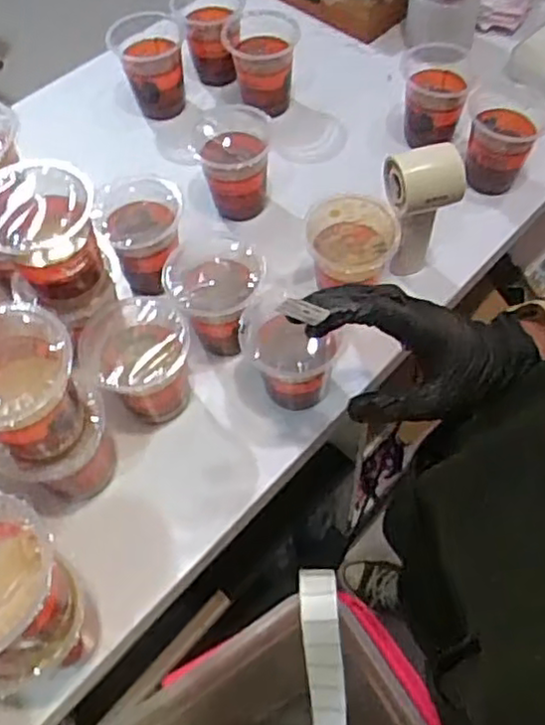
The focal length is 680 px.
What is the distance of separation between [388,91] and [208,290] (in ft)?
1.44

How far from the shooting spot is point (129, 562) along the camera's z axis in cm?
58.8

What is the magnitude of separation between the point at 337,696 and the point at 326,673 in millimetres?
25

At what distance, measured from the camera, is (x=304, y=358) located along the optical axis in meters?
0.55

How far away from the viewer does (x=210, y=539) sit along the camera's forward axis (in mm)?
590

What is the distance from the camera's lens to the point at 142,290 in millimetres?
708

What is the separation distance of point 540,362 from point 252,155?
1.250 feet

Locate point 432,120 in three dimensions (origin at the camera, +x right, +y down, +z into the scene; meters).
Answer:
(0.181, -0.275, 0.744)

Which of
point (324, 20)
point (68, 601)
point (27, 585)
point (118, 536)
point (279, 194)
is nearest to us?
point (27, 585)

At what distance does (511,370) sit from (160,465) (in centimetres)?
33.0

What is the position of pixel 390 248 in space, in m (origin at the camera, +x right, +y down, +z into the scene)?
(0.109, -0.106, 0.615)

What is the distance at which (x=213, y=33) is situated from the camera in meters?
0.80

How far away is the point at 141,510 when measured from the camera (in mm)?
611

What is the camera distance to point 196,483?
0.61m

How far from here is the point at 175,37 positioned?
2.631 feet

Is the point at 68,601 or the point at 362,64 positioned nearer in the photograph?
the point at 68,601

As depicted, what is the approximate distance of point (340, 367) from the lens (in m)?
0.66

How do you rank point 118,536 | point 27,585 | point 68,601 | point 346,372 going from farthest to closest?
1. point 346,372
2. point 118,536
3. point 68,601
4. point 27,585

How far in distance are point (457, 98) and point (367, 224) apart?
0.705 feet

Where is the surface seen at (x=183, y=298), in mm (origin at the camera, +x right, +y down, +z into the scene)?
(-77, -57, 596)

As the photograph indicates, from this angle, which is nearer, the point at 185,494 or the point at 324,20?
the point at 185,494

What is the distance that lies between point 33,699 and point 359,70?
784 mm
